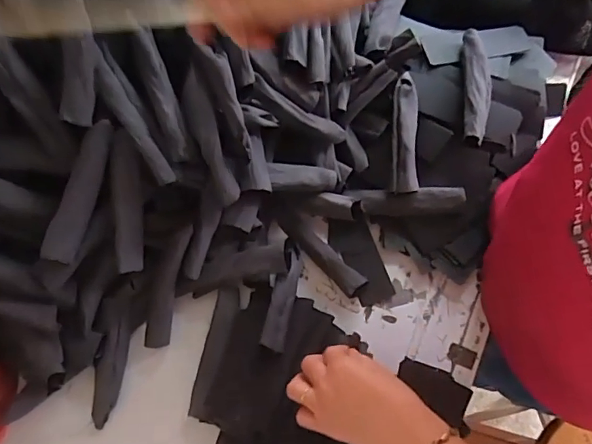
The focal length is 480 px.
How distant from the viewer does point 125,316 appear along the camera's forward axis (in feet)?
1.87

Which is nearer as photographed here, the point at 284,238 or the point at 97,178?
the point at 97,178

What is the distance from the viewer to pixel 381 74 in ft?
1.92

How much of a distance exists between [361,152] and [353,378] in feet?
0.91

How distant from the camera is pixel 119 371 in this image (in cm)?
55.8

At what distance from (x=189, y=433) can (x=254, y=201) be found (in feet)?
0.91

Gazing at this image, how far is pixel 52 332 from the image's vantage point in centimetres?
50.7

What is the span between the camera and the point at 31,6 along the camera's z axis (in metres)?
0.29

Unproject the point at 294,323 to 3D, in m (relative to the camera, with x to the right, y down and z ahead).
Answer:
(-0.002, 0.118, 0.557)

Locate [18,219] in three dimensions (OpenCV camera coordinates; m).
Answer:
(-0.281, -0.002, 0.486)

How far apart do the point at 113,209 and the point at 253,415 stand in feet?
0.86

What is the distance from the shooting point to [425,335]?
579mm

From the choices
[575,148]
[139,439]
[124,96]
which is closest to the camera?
[575,148]

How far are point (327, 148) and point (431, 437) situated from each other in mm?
326

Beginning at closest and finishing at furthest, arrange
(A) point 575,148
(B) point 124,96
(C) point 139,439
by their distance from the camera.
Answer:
(A) point 575,148 < (B) point 124,96 < (C) point 139,439

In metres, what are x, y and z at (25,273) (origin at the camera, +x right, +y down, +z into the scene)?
(-0.280, 0.053, 0.497)

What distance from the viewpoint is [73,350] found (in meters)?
0.55

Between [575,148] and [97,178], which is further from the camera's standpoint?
[97,178]

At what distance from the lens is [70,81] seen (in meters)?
0.45

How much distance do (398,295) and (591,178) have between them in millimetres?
305

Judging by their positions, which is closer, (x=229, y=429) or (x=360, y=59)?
(x=229, y=429)

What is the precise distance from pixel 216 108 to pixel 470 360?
41.1 cm

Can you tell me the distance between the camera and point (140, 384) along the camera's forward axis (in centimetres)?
56.1
